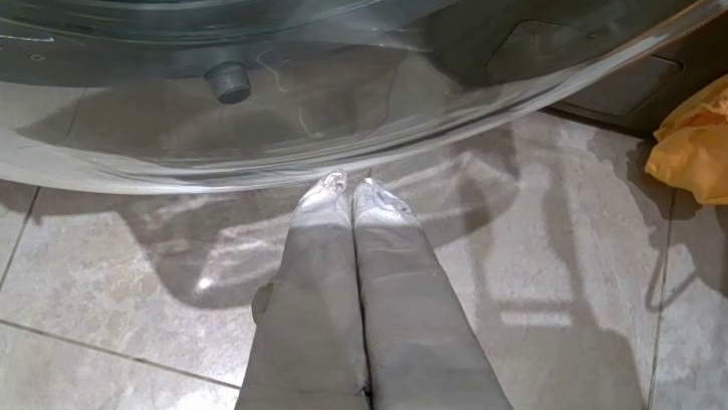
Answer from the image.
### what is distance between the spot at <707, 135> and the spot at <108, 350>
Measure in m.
0.621

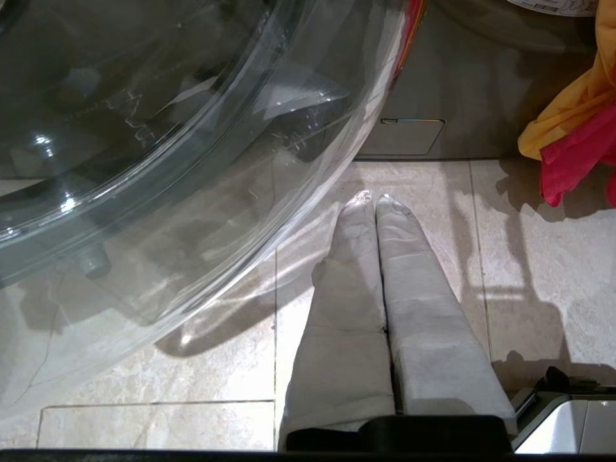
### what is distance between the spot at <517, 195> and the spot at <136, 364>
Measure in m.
0.690

